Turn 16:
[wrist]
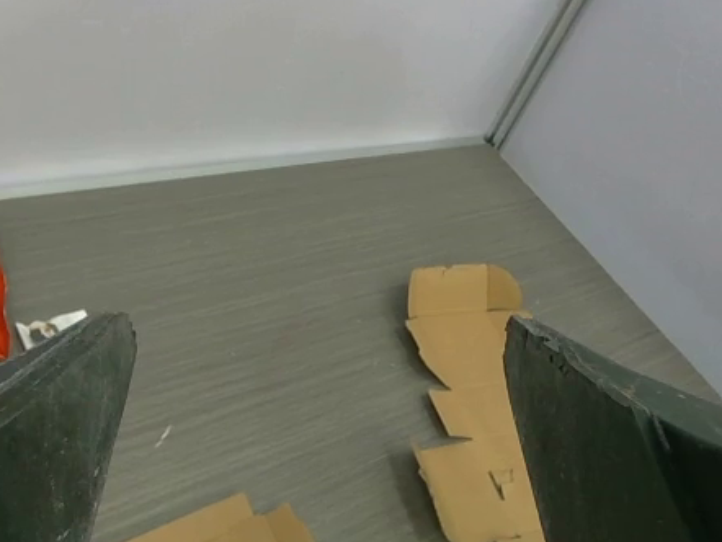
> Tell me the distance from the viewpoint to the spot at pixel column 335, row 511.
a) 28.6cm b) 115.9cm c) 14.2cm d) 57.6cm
d
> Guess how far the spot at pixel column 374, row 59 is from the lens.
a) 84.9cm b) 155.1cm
a
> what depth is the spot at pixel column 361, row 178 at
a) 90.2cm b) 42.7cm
a
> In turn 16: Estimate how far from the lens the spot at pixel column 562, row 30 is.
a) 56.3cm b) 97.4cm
b
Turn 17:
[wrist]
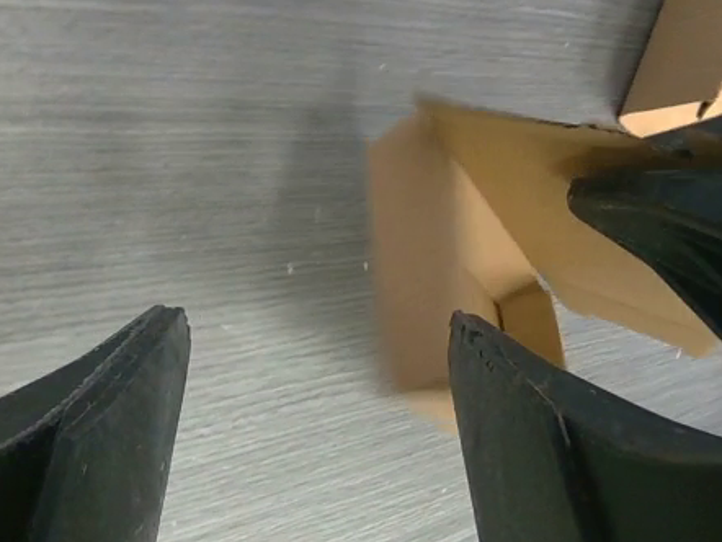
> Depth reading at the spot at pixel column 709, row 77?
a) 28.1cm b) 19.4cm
a
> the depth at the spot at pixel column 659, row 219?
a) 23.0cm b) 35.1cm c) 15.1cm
c
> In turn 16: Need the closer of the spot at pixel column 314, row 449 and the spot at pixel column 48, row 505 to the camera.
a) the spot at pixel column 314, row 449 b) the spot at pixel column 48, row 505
b
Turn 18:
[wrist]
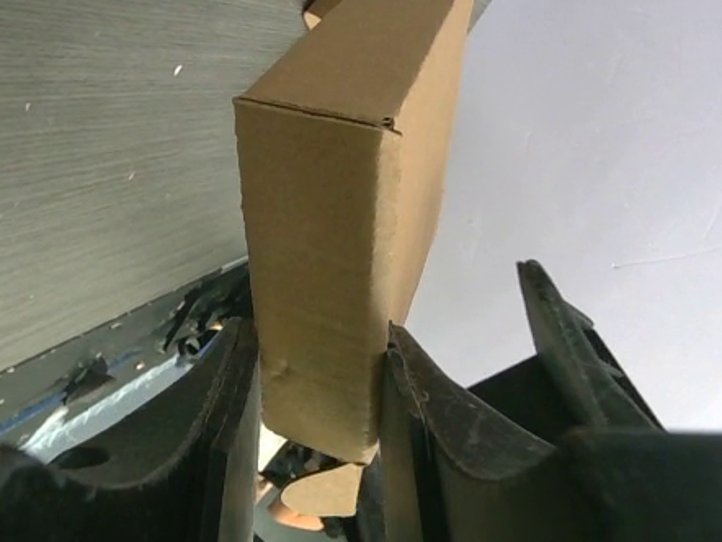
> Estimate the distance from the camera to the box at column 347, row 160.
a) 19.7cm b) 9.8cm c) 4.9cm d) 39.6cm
b
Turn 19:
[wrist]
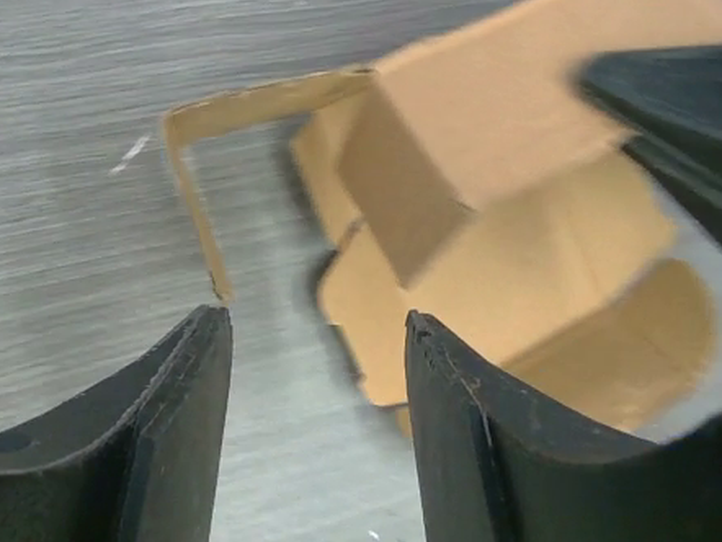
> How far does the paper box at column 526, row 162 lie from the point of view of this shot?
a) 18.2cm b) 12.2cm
a
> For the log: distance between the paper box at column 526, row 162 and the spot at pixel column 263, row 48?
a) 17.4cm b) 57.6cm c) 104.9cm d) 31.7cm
a
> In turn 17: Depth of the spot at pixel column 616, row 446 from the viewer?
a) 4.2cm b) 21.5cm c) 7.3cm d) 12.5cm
c
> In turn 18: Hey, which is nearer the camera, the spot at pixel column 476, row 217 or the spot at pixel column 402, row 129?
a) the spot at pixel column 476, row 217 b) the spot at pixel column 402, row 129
b
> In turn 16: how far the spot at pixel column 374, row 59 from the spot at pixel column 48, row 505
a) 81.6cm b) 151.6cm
a
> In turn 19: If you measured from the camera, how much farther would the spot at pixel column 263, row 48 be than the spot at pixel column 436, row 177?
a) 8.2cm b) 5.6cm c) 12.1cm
c
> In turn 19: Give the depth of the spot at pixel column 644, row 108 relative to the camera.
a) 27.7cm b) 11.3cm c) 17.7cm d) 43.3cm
c
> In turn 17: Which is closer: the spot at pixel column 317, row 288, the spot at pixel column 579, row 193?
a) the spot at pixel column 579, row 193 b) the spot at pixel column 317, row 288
a
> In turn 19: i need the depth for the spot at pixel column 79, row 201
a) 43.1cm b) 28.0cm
b
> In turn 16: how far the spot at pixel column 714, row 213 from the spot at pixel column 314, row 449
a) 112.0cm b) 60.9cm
b
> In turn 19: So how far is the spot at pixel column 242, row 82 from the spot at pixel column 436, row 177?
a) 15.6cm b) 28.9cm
a
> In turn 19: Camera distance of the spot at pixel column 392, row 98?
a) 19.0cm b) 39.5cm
a
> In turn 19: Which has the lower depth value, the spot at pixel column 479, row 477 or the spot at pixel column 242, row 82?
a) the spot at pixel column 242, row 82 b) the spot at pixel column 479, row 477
b
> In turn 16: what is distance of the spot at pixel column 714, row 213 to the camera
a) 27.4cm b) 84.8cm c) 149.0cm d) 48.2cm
b
